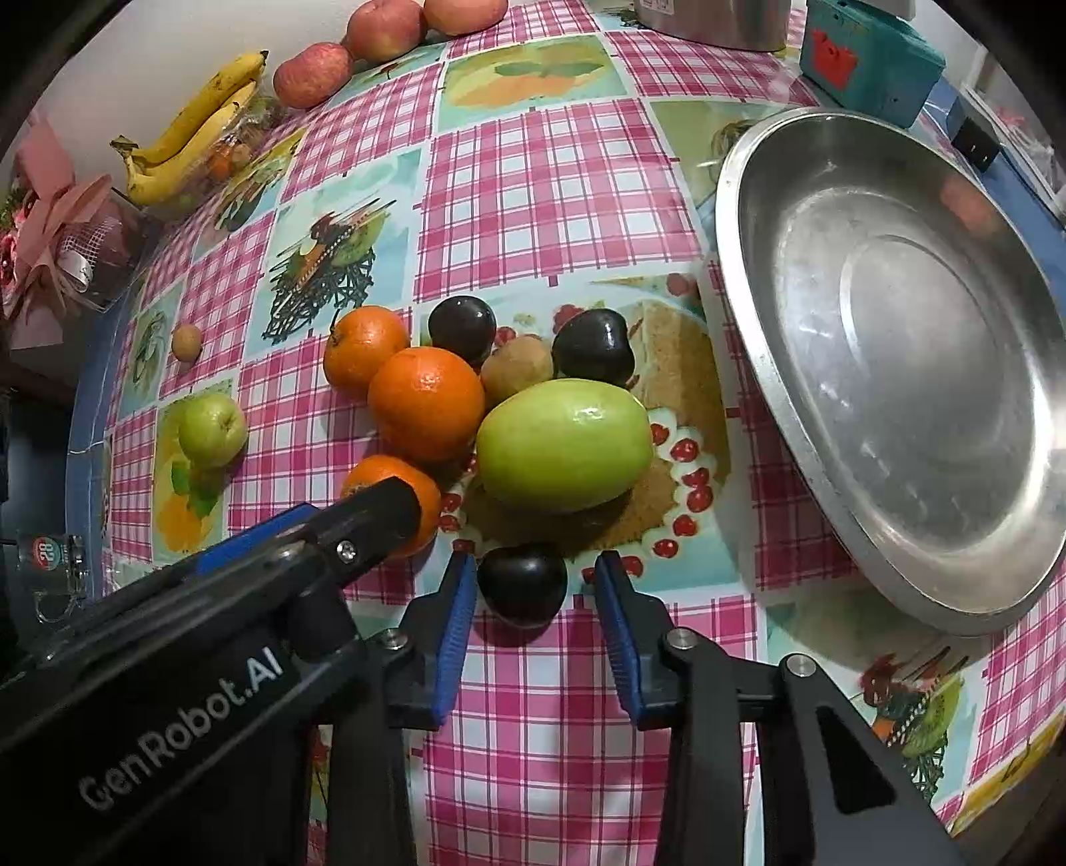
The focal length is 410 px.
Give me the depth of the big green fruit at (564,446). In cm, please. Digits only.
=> 10.5
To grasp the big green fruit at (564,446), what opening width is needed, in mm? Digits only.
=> 48
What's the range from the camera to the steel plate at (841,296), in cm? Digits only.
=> 12.1
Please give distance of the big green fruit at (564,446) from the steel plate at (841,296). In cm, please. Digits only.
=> 13.5
